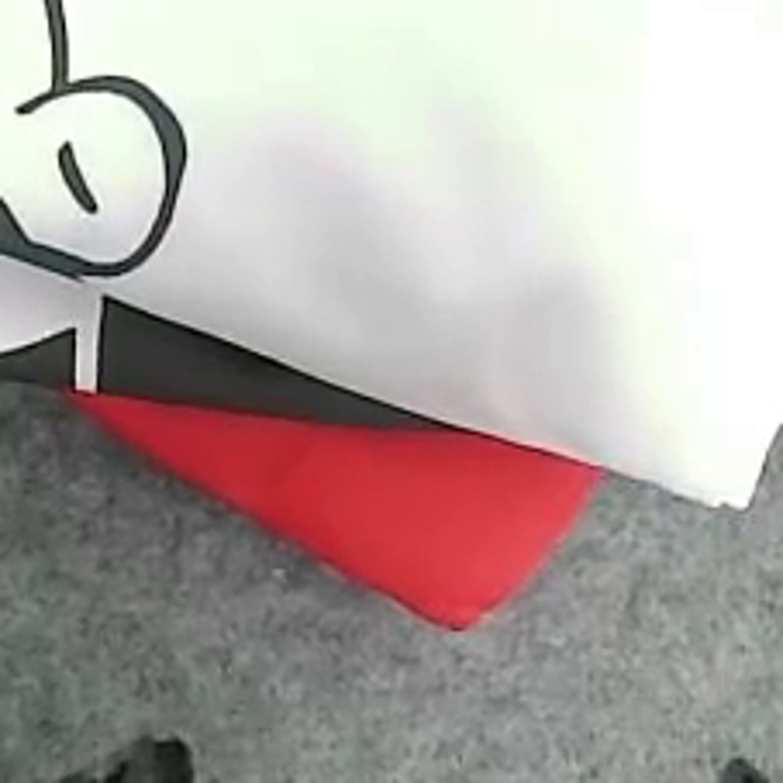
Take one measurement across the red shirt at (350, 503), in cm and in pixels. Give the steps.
Real size ≈ 7.1 cm
Edges: (138, 451), (549, 553)
Size in the image = sqrt((549 - 138)^2 + (553 - 451)^2) = 423 px
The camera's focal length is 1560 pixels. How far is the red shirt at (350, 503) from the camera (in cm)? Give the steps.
Distance = focal length * real size / size in the image = 1560 * 7.1 / 423 = 26.2 cm
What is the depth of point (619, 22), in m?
0.212
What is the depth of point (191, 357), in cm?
23.5
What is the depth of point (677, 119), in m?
0.209
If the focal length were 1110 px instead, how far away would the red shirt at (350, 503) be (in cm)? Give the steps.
Distance = focal length * real size / size in the image = 1110 * 7.1 / 423 = 18.6 cm
